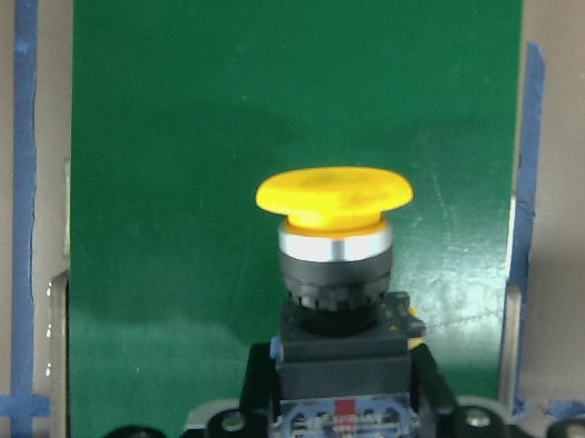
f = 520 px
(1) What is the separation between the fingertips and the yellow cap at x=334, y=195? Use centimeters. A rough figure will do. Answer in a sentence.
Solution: The Euclidean distance from the gripper fingertips to the yellow cap at x=334, y=195 is 7 cm.
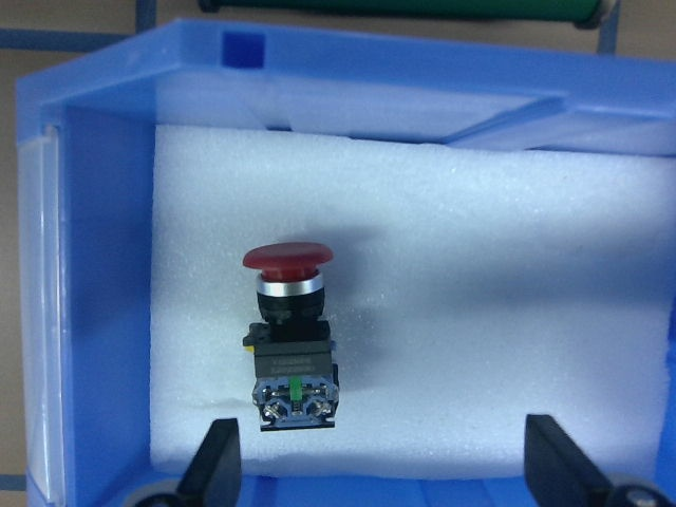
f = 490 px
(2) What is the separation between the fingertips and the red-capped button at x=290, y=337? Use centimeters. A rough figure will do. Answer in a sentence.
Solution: The Euclidean distance from the gripper fingertips to the red-capped button at x=290, y=337 is 6 cm.
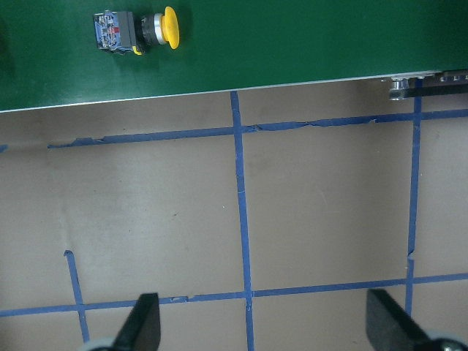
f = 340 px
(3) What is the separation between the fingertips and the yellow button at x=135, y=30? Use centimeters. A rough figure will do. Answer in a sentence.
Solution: The Euclidean distance from the gripper fingertips to the yellow button at x=135, y=30 is 29 cm.
